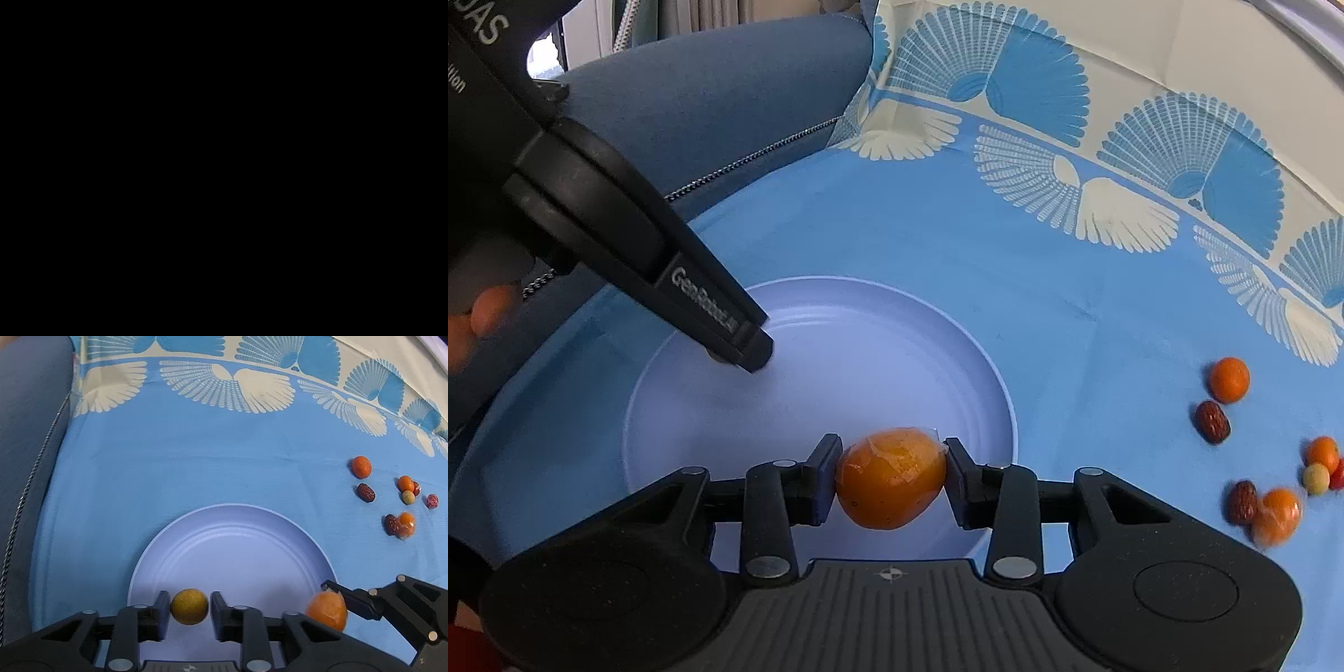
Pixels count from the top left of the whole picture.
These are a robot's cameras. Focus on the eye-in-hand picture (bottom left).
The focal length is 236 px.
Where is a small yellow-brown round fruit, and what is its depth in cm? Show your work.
Position in the image: (189, 606)
Endpoints: (189, 588), (189, 625)
Size in the image = 625 - 588 = 37 px
Real size ≈ 2.2 cm
Depth = focal length · real size / size in the image = 236 · 2.2 / 37 = 14.0 cm
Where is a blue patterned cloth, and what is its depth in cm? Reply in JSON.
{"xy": [198, 461], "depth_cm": 28.9}
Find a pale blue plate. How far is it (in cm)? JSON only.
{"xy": [230, 550], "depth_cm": 22.6}
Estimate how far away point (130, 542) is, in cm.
23.2
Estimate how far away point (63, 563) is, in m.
0.211
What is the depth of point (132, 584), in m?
0.188
